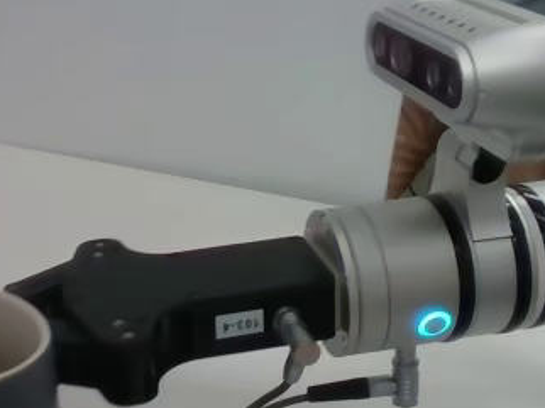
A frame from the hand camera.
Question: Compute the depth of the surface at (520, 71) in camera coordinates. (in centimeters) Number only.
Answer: 32.3

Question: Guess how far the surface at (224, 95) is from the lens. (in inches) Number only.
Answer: 30.2

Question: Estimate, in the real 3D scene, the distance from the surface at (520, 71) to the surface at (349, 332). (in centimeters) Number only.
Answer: 10.4

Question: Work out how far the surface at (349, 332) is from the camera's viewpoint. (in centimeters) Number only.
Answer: 35.7

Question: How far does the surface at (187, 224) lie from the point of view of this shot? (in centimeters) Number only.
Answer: 69.9

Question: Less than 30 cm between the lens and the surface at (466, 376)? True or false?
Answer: False

